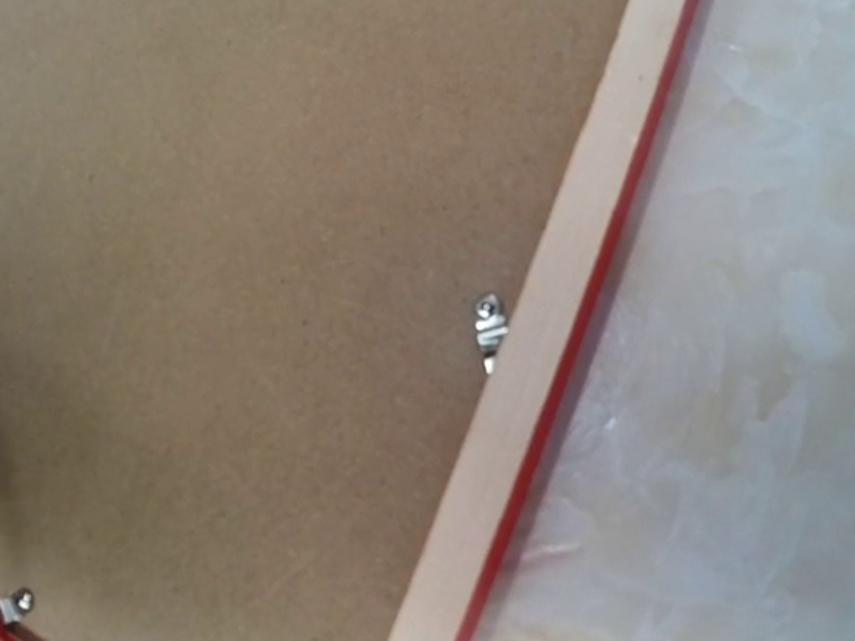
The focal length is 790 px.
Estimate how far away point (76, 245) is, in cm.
24.4
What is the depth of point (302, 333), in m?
0.216
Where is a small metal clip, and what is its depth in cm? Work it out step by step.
Position in the image: (492, 321)
Edge pixels: (492, 293), (492, 372)
Size in the image = 372 − 293 = 79 px
Real size ≈ 2.1 cm
Distance from the camera = focal length × real size / size in the image = 790 × 2.1 / 79 = 21.0 cm
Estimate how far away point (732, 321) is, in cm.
20.2
